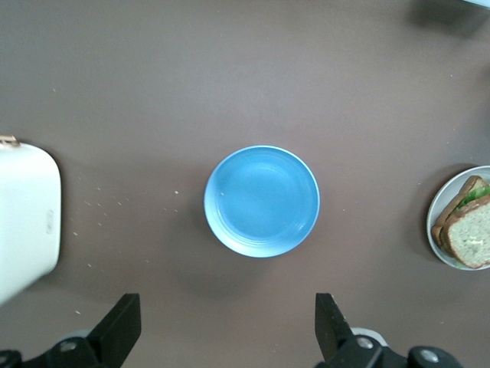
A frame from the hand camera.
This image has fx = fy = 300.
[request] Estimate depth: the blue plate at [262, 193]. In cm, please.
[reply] Roughly 52.7 cm.
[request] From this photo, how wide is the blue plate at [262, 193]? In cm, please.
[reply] It's about 19.8 cm across.
